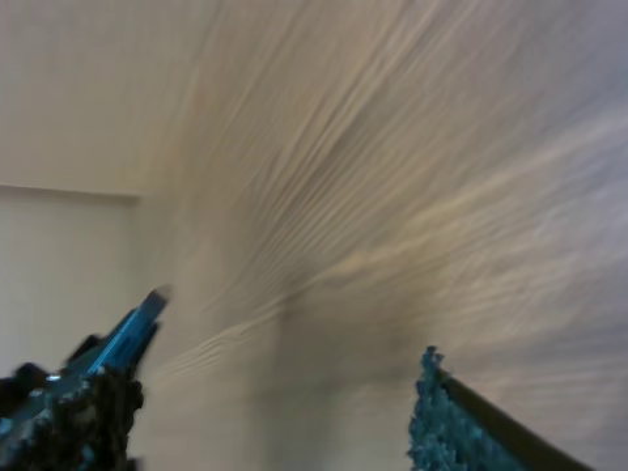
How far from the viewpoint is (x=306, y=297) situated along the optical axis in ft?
1.095

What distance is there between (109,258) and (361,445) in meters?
0.804

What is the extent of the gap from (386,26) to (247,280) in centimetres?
26.7

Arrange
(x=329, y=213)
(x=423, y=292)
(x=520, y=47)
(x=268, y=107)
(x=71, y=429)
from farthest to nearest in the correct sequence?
(x=268, y=107) > (x=329, y=213) > (x=423, y=292) > (x=520, y=47) > (x=71, y=429)

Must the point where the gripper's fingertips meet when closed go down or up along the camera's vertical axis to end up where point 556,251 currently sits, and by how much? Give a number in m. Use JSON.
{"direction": "up", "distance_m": 0.028}

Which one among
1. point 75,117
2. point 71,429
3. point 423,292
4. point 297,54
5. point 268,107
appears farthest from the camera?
point 75,117

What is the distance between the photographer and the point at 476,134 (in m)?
0.206

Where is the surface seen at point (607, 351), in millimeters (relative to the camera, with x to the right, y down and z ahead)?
(106, 42, 162)

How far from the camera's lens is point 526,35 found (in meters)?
0.187

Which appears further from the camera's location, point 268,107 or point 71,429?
point 268,107

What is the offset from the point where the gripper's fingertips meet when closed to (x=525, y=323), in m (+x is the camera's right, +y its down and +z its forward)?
(0.097, 0.003, 0.092)

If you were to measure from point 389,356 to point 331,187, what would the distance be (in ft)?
0.399

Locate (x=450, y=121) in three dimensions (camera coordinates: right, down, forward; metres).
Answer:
(0.068, -0.058, 0.220)

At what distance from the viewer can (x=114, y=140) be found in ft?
2.335

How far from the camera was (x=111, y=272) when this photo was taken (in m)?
0.901

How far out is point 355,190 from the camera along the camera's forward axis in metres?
0.284

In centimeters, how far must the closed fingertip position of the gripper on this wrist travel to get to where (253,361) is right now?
33.9

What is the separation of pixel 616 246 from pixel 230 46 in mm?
435

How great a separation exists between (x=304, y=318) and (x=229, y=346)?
0.171 metres

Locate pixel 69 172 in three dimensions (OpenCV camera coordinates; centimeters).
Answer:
(-46.7, -12.2, 77.2)

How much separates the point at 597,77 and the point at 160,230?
2.350ft

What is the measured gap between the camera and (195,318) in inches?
22.79

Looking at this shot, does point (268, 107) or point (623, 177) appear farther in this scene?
point (268, 107)

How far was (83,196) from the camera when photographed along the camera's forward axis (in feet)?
3.064

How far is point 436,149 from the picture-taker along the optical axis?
0.227 meters

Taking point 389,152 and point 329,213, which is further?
point 329,213

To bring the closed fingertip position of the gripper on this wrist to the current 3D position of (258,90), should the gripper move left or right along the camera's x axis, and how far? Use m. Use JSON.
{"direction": "left", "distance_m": 0.047}
